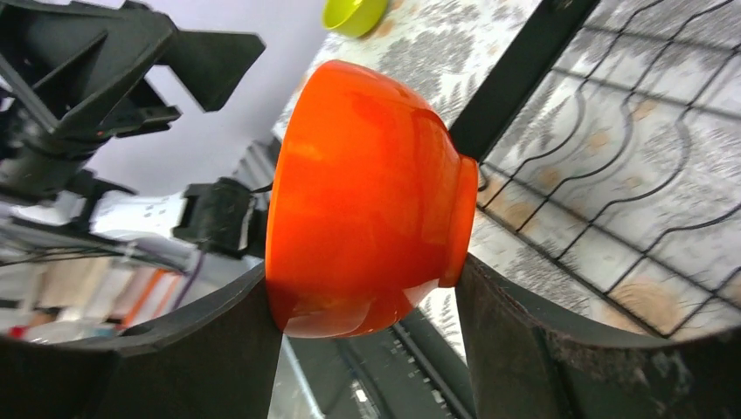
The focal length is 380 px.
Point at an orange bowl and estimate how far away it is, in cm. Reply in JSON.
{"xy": [377, 182], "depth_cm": 11.0}
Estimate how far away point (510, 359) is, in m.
0.087
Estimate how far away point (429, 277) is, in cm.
12.6
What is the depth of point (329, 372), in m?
0.391
